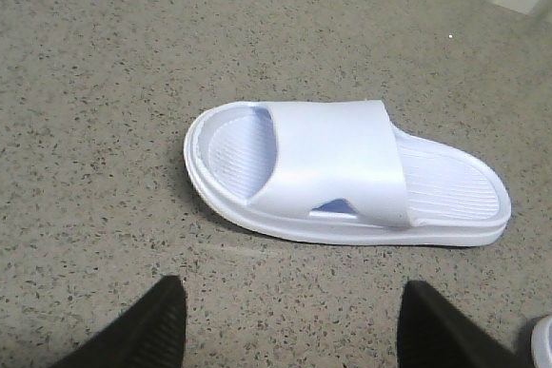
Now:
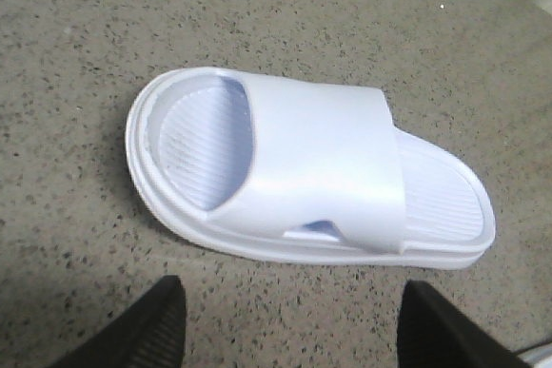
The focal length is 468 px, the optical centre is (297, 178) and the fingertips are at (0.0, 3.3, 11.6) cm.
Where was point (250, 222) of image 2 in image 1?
[280, 204]
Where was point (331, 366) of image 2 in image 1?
[366, 323]
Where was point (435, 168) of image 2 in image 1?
[446, 162]
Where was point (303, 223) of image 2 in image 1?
[323, 203]
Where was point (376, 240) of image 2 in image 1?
[386, 212]
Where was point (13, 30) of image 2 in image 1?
[102, 95]
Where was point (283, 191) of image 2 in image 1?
[303, 179]
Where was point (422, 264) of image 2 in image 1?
[445, 242]
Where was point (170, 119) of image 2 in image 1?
[215, 140]
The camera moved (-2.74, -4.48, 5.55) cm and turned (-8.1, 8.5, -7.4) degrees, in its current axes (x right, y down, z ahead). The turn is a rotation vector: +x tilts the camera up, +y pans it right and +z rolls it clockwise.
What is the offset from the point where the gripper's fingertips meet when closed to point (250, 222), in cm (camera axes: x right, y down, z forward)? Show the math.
Match in image 1: (280, 204)
Lens distortion: small
Corrected for the turn = (280, 204) rotated by (8.1, -8.5, 7.4) degrees = (211, 131)
Shift in y = 131 - 222 = -91 px
Pixels from centre = 131 - 178 = -47 px
Depth = (focal length · move down - pixels from centre · move ahead) / shift = (468 · (-4.48) - (-47) · 5.55) / (-91) = (-2096.64 - (-260.85)) / (-91) = -1835.79 / (-91) = 20.2 cm
Right of the camera = (x - centre x) · depth / focal length = (250 - 297) · 20.2 / 468 = -2.0 cm
Down from the camera = (y - centre y) · depth / focal length = (222 - 178) · 20.2 / 468 = 1.9 cm
From the fingertips = (right, down, depth) - fingertips = (-2.0, 1.9, 20.2) - (0.0, 3.3, 11.6) = (-2.0, -1.4, 8.6) cm
Would closing now pinch that exact spot? no
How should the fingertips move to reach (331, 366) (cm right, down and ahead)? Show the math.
Match in image 1: (366, 323)
Lens distortion: small
Corrected for the turn = (366, 323) rotated by (8.1, -8.5, 7.4) degrees = (281, 255)
Shift in y = 255 - 366 = -111 px
Pixels from centre = 255 - 178 = 77 px
Depth = (focal length · move down - pixels from centre · move ahead) / shift = (468 · (-4.48) - 77 · 5.55) / (-111) = (-2096.64 - 427.35) / (-111) = -2523.99 / (-111) = 22.7 cm
Right of the camera = (x - centre x) · depth / focal length = (331 - 297) · 22.7 / 468 = 1.6 cm
Down from the camera = (y - centre y) · depth / focal length = (366 - 178) · 22.7 / 468 = 9.1 cm
From the fingertips = (right, down, depth) - fingertips = (1.6, 9.1, 22.7) - (0.0, 3.3, 11.6) = (1.6, 5.8, 11.1) cm
Would closing now pinch that exact spot? no
